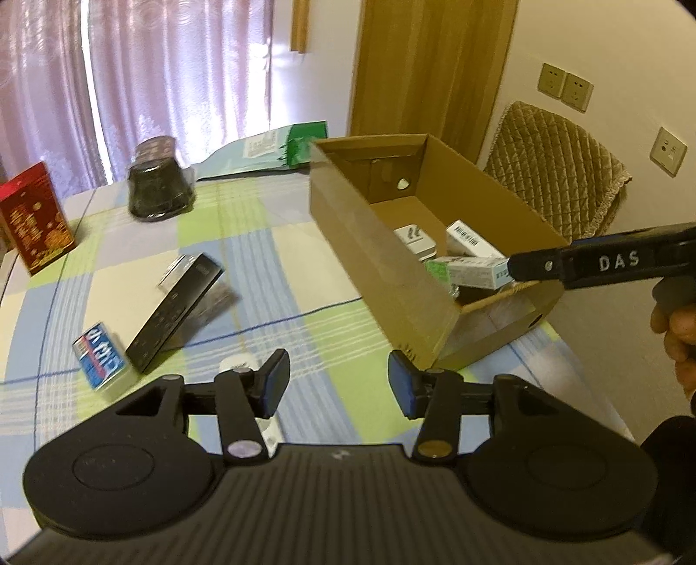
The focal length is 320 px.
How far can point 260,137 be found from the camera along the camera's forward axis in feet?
2.017

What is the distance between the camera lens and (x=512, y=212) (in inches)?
15.27

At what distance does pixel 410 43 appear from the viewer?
61.2 cm

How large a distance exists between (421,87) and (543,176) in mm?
397

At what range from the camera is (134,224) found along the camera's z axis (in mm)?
468

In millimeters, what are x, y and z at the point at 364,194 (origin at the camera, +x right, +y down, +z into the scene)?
(40, -141, 534)

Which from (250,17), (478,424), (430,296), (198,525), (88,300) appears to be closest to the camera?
(198,525)

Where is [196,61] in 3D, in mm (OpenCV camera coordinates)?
(-616, -927, 1059)

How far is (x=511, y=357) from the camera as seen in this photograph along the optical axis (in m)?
0.353

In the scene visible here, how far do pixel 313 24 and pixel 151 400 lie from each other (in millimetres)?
1032

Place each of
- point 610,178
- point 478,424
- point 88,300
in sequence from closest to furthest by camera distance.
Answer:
point 478,424 → point 88,300 → point 610,178

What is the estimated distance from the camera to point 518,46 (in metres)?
0.665

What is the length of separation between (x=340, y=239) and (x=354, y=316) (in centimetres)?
10.4

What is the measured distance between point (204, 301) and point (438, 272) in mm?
285

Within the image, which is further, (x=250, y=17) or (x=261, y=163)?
(x=250, y=17)

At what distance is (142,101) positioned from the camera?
3.504ft

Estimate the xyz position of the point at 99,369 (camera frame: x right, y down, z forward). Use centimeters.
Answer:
(-25.2, 9.5, 25.9)

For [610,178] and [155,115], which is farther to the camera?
[155,115]

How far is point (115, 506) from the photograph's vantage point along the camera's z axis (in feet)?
0.116

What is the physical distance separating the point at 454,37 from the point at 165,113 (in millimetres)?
1211

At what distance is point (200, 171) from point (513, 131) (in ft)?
2.664

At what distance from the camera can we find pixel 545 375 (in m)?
0.334

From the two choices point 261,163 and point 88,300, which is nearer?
point 88,300
